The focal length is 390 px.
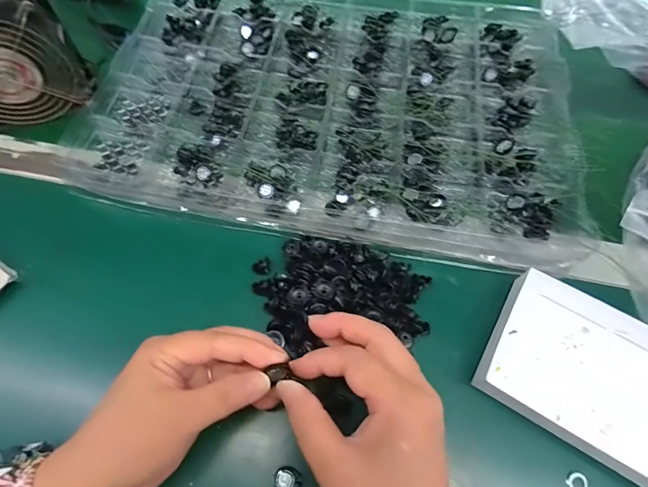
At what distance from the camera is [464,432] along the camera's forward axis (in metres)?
0.280

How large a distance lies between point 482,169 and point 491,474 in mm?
239

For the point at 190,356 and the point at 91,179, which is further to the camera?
the point at 91,179

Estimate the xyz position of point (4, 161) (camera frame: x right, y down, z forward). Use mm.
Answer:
(-307, -79, 355)

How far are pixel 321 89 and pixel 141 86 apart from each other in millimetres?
182

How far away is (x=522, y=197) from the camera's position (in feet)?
1.109

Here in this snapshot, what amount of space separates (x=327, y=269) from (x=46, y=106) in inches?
13.13

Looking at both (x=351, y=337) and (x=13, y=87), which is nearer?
(x=351, y=337)

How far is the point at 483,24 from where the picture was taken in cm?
45.2

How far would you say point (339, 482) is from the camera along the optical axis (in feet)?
0.601

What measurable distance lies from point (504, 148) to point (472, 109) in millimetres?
53

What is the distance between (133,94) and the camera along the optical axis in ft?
1.242

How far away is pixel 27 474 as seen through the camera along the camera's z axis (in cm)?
18.6

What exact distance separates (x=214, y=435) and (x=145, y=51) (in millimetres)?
391

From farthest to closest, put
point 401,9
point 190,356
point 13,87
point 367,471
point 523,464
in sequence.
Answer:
point 401,9, point 13,87, point 523,464, point 190,356, point 367,471

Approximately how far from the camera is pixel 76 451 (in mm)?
188

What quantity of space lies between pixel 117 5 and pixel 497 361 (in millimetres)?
601

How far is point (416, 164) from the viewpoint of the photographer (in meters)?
0.354

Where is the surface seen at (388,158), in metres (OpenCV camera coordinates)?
(0.057, -0.076, 0.357)

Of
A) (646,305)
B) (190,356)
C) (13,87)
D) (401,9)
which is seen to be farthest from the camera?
(401,9)

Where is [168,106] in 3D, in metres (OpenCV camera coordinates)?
(-0.154, -0.135, 0.378)

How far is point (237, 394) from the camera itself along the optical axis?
208 millimetres

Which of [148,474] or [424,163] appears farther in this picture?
[424,163]
